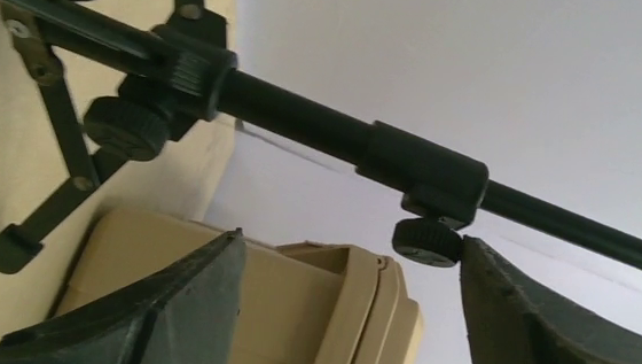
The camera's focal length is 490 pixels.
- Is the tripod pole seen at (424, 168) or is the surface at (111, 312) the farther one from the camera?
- The tripod pole seen at (424, 168)
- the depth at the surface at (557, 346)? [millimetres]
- Approx. 67 mm
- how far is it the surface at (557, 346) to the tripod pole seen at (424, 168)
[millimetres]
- Approx. 83 mm
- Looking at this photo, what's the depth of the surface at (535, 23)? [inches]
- Approx. 14.5 in
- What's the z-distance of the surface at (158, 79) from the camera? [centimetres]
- Approx. 13.2 cm
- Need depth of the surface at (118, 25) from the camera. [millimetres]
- Approx. 130 mm
